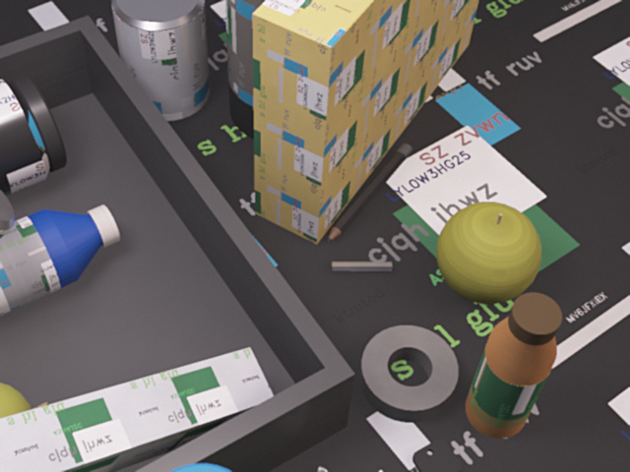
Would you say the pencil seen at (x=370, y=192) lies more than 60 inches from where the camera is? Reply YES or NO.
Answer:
NO
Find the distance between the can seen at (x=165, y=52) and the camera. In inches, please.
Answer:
~29.9 inches
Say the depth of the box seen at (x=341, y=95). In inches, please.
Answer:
~25.4 inches
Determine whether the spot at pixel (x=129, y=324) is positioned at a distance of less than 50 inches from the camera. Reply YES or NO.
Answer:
YES
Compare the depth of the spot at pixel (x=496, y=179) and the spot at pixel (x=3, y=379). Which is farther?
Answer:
The spot at pixel (x=496, y=179)
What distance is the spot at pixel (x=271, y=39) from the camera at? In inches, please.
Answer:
~24.1 inches
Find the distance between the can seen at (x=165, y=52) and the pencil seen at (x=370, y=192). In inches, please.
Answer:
~7.9 inches
